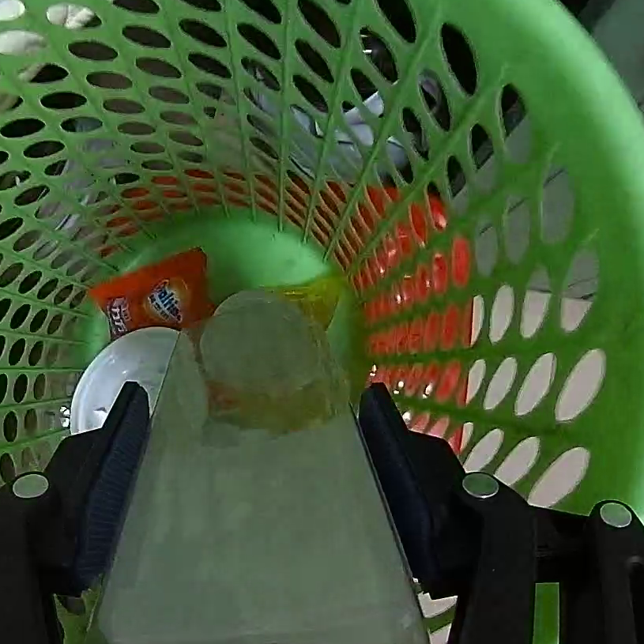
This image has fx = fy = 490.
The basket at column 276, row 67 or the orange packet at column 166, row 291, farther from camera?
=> orange packet
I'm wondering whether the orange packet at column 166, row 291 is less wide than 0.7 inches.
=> No
